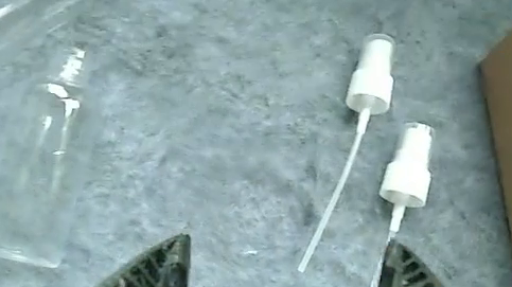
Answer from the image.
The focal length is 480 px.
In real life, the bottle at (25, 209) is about 120 millimeters long.
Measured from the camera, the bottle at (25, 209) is 251 millimeters away.
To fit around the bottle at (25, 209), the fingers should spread 47 millimeters.
